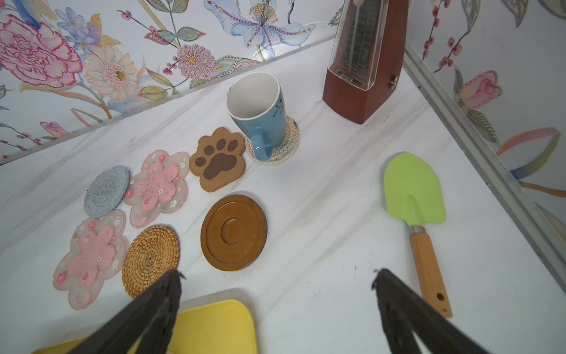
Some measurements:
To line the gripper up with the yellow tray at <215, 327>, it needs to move 0.08m left.
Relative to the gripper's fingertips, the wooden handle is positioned 0.17m right, 0.11m down and 0.07m forward.
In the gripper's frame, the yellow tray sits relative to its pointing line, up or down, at 0.22m down.
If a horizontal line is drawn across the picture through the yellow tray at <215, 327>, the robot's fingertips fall above it.
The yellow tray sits 0.27m from the camera.
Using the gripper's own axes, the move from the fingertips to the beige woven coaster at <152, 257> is 0.20m left, 0.19m down and 0.17m forward.
